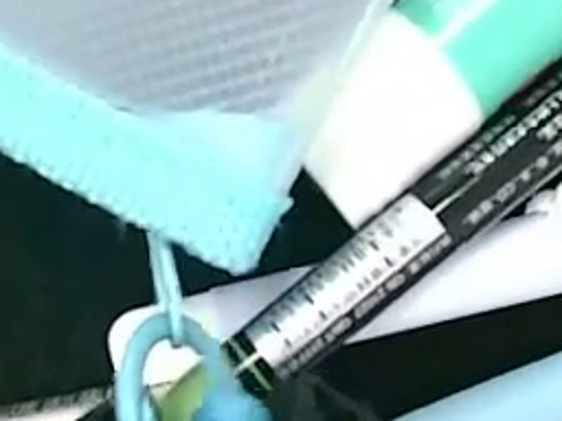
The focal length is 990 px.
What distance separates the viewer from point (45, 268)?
0.14 m

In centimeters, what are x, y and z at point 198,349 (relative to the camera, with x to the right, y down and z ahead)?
(-1.1, 1.8, 13.0)

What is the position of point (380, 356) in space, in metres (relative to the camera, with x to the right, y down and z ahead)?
(0.015, 0.022, 0.149)

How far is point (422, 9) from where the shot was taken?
131 millimetres

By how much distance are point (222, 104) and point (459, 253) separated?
0.128 ft

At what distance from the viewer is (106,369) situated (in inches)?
5.71

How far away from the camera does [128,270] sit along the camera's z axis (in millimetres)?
144

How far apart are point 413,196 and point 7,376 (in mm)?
65

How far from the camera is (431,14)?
0.427 ft

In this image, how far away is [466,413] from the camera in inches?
5.81

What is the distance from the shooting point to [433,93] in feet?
0.42

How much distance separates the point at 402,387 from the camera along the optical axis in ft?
0.49

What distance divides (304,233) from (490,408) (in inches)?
1.50

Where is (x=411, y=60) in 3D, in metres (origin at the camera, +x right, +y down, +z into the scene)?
(0.017, -0.019, 0.129)

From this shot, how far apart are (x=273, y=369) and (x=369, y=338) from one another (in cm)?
2.1

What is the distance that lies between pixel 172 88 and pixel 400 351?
0.05 metres

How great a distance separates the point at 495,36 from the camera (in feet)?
0.42

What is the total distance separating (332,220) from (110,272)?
0.03 m
